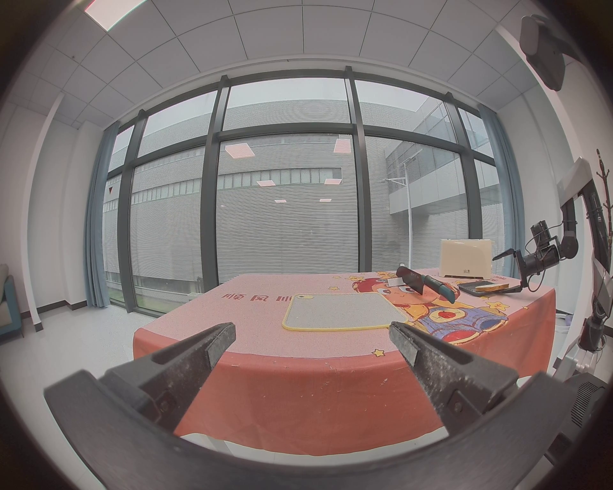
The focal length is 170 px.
From the camera, how far is the spot at (305, 257)? Answer in feet. Don't use digits.
Five feet
Give me the depth of the spot at (188, 231). Answer in feet. Don't use digits.
Five feet
Please tell me the depth of the spot at (358, 177) as seen from the camera. Answer in feet. Don't use digits.
Five feet
From this vantage point, how far off is the spot at (198, 211)? Answer in feet. Don't use digits.
Five feet
How far is the spot at (201, 150) from me, looking through this camera? Answer in feet. Don't use digits.
Five feet
What is the distance between the camera and the spot at (223, 219)? Answer in feet. Don't use digits.
Five feet
Let me know the depth of the spot at (329, 211). Answer in feet. Don't use digits.
Five feet
